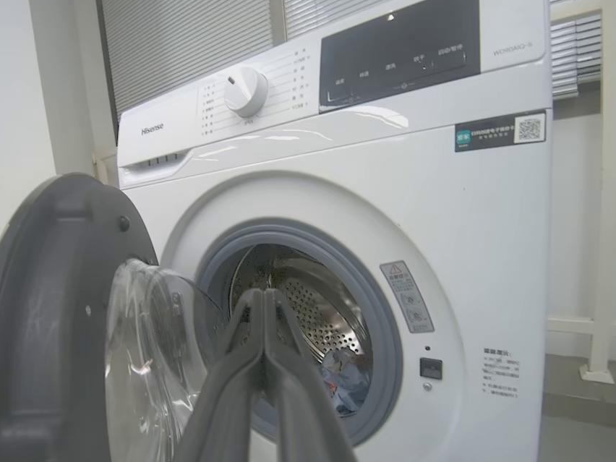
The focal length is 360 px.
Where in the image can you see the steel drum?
(317, 314)

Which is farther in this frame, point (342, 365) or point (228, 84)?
point (342, 365)

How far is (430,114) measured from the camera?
34.3 cm

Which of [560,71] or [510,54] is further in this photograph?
[560,71]

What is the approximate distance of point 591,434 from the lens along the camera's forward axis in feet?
2.96

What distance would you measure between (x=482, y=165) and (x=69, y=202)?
340 mm

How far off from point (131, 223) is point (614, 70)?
1.10 m

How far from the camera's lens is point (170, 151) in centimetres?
48.5

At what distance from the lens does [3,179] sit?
48.37 inches

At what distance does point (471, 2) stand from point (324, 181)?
0.20 meters

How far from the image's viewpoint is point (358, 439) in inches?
17.28

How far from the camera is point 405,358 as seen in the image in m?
0.40

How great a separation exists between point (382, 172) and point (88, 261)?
0.28m

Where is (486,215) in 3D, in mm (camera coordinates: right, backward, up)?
(155, -336, 13)

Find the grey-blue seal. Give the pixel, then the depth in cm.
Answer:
(379, 322), 40.7 cm

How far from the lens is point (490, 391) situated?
13.95 inches

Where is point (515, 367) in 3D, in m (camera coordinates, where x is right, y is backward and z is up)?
(0.186, -0.343, -0.124)

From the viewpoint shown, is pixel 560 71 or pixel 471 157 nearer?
pixel 471 157

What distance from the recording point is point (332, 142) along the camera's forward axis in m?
0.39
